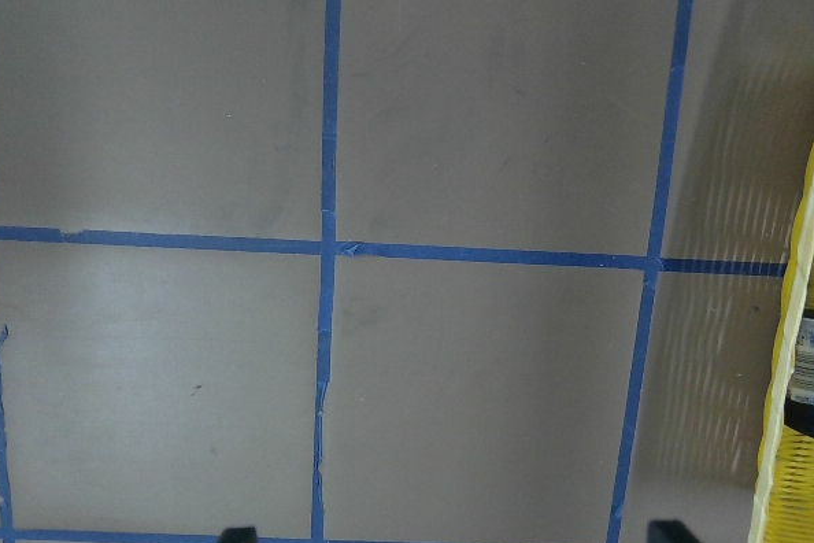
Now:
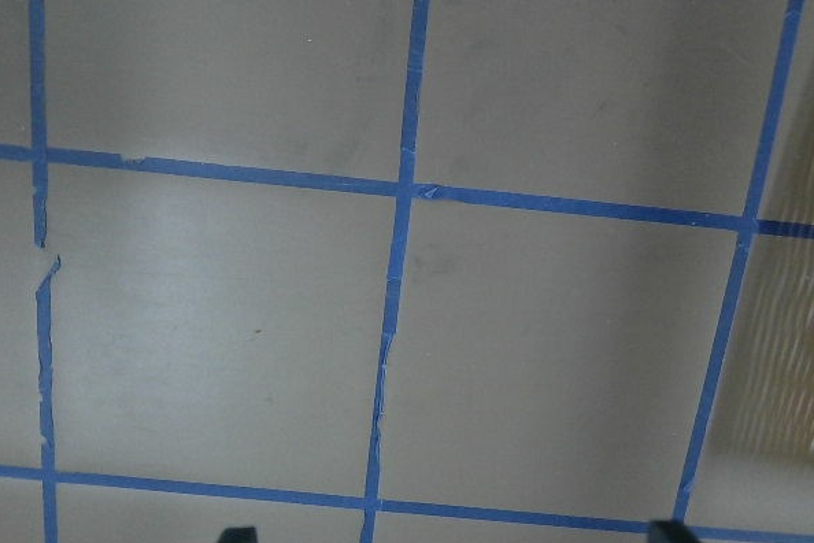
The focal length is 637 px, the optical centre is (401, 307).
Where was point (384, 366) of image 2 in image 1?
[321, 413]
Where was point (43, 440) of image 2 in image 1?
[0, 500]
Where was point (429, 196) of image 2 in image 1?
[351, 253]
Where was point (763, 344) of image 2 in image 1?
[678, 374]
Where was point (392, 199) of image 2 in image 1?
[317, 257]
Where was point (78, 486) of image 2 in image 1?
[36, 542]
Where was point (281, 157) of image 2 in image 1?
[210, 223]
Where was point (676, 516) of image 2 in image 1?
[609, 538]
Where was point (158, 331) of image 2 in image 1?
[104, 391]
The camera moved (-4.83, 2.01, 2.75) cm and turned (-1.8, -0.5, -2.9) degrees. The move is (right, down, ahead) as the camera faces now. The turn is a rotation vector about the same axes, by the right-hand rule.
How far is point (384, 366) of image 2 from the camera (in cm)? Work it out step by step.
Match in image 1: (321, 413)
Lens distortion: small
Without the rotation = (321, 413) rotated by (1.8, 0.5, 2.9) degrees = (322, 388)
Parallax in x = 322 - 384 = -62 px
Pixels from centre = 322 - 401 = -79 px
Depth = (focal length * move right - pixels from centre * move ahead) / parallax = (637 * (-4.83) - (-79) * 2.75) / (-62) = (-3076.71 - (-217.25)) / (-62) = -2859.46 / (-62) = 46.1 cm
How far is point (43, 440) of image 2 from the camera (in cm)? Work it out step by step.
Match in image 1: (0, 500)
Lens distortion: small
Without the rotation = (0, 500) rotated by (1.8, 0.5, 2.9) degrees = (2, 457)
Parallax in x = 2 - 43 = -41 px
Pixels from centre = 2 - 401 = -399 px
Depth = (focal length * move right - pixels from centre * move ahead) / parallax = (637 * (-4.83) - (-399) * 2.75) / (-41) = (-3076.71 - (-1097.25)) / (-41) = -1979.46 / (-41) = 48.3 cm
